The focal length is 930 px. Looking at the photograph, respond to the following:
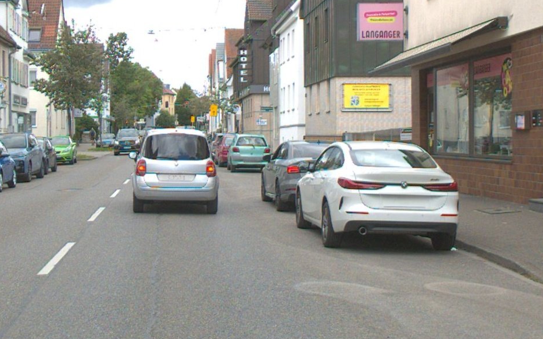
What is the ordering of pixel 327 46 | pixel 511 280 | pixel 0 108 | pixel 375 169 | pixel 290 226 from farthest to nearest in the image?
pixel 0 108 > pixel 327 46 > pixel 290 226 > pixel 375 169 > pixel 511 280

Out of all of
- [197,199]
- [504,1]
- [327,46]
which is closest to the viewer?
[197,199]

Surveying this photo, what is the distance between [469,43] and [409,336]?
14.3 meters

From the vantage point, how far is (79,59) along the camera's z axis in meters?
54.9

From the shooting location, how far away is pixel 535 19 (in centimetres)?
1722

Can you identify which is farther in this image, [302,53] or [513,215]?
[302,53]

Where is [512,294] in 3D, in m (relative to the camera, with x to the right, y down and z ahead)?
(2.40, 1.18, 9.63)

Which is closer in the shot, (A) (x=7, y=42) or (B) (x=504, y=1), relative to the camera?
(B) (x=504, y=1)

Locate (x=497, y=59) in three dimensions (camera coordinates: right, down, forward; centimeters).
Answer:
(471, -222, 1996)

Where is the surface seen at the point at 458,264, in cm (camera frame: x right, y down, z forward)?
(226, 109, 1161)

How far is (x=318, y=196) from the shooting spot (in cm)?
1423

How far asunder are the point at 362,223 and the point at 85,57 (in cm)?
4548

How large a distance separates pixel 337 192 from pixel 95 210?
275 inches

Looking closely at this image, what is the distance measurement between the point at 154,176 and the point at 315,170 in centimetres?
358

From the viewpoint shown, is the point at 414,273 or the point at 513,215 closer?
the point at 414,273

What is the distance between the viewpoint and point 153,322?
7.63m

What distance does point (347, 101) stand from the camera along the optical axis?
37815 mm

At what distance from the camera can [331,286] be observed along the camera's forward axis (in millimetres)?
9680

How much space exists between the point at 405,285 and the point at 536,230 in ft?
16.2

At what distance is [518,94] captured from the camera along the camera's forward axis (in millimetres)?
18553

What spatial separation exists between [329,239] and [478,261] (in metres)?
2.04

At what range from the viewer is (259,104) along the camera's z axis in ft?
241

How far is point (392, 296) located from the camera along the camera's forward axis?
30.3 feet
